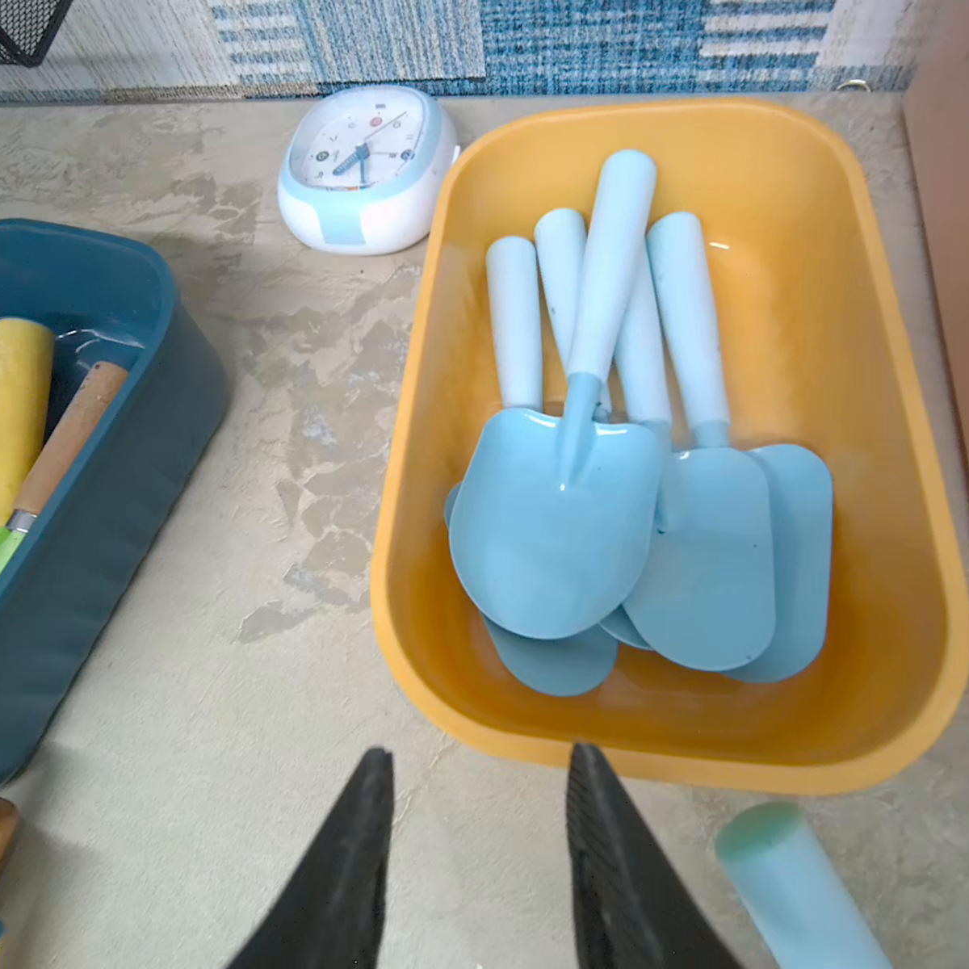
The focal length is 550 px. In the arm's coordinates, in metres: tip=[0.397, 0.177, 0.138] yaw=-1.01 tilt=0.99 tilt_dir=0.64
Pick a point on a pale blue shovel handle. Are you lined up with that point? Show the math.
Pale blue shovel handle: pixel (560, 230)
Going straight down, the gripper lands at: (518, 805)
Offset right in the image ≈ 0.029 m
Offset up in the image ≈ 0.224 m
Image right, in the arm's axes = (cos(yaw), sin(yaw)) = (cos(-1.01), sin(-1.01)) = (0.532, -0.847)
Image up, in the arm's axes = (-sin(yaw), cos(yaw)) = (0.847, 0.532)
Move = offset right × image right + offset up × image up = 0.029 × (0.532, -0.847) + 0.224 × (0.847, 0.532) = (0.205, 0.095) m
Goal = tip + move = (0.397, 0.177) + (0.205, 0.095) = (0.602, 0.272) m
Length of the move = √(0.205² + 0.095²) = 0.226 m
Lined up (within 0.02 m)? 0.226 ≥ 0.02, so no
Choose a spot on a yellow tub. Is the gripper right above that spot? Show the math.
Yellow tub: pixel (759, 169)
Going straight down, the gripper lands at: (518, 805)
Offset right in the image ≈ 0.115 m
Offset up in the image ≈ 0.229 m
Image right, in the arm's axes = (cos(yaw), sin(yaw)) = (cos(-1.01), sin(-1.01)) = (0.532, -0.847)
Image up, in the arm's axes = (-sin(yaw), cos(yaw)) = (0.847, 0.532)
Move = offset right × image right + offset up × image up = 0.115 × (0.532, -0.847) + 0.229 × (0.847, 0.532) = (0.255, 0.024) m
Goal = tip + move = (0.397, 0.177) + (0.255, 0.024) = (0.652, 0.201) m
Length of the move = √(0.255² + 0.024²) = 0.256 m
Lined up (within 0.02 m)? 0.256 ≥ 0.02, so no
